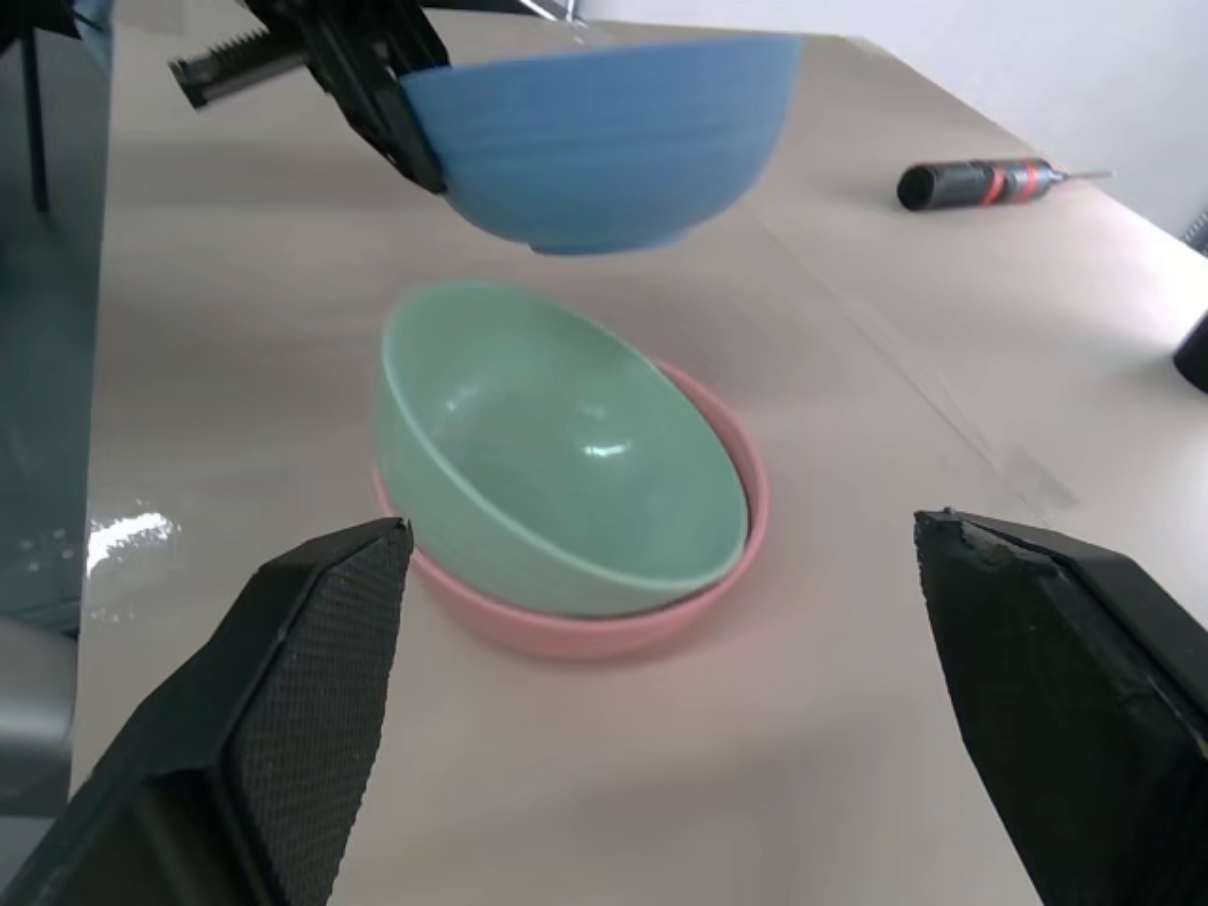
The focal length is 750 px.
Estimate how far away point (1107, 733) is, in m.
0.06
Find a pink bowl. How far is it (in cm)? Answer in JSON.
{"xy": [521, 631], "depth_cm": 22.3}
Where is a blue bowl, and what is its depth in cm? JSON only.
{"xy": [589, 151], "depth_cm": 19.9}
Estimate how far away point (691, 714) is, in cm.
24.3
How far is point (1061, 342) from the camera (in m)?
0.46
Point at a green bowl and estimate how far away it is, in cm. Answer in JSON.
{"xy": [555, 472], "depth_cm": 28.7}
